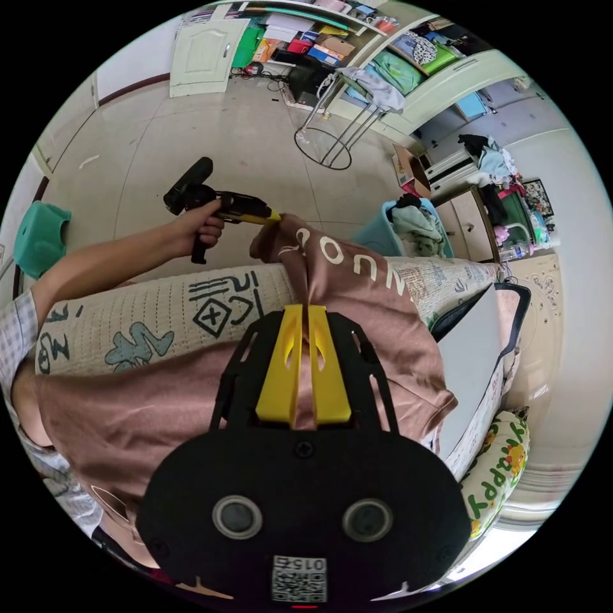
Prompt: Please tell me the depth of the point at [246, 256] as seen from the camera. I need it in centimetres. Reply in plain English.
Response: The camera is 66.9 centimeters from the point at [246, 256].

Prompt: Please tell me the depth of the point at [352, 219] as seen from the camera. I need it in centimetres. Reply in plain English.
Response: The camera is 93.9 centimeters from the point at [352, 219].

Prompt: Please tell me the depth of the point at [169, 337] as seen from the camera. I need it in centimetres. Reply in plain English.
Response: The camera is 14.0 centimeters from the point at [169, 337].

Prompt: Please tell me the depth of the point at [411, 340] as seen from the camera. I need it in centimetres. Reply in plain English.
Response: The camera is 26.6 centimeters from the point at [411, 340].

